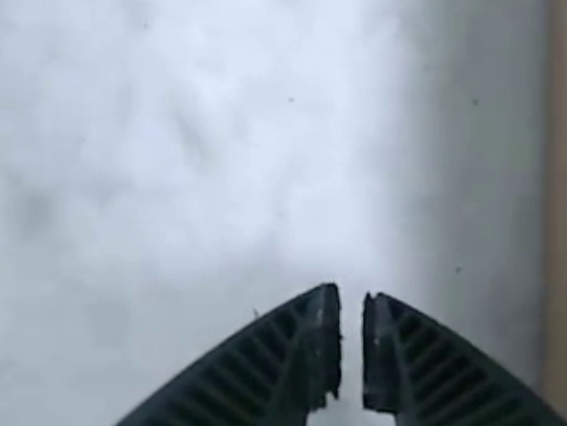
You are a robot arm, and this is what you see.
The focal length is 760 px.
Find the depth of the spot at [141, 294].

19.3 cm.

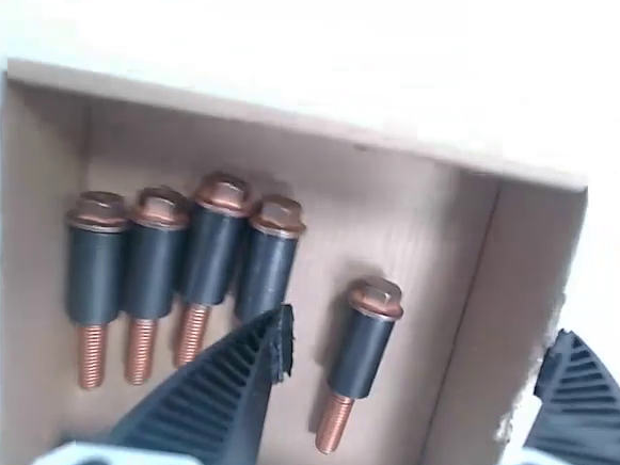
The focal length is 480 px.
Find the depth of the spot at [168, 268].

15.3 cm.

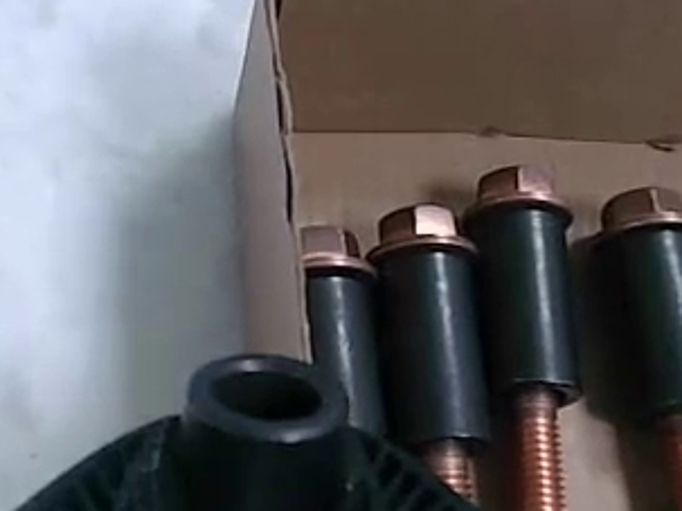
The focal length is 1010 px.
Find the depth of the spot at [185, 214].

19.8 cm.

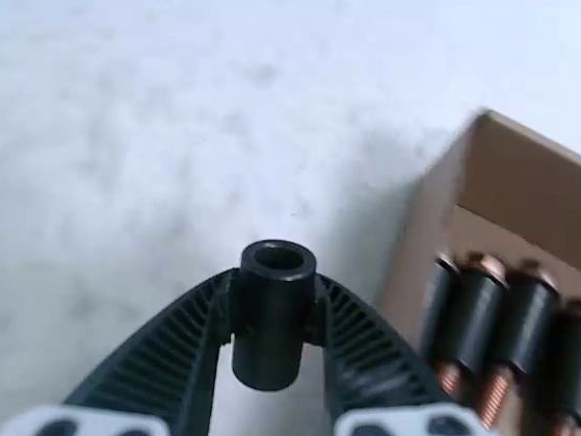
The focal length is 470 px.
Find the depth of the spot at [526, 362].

20.5 cm.

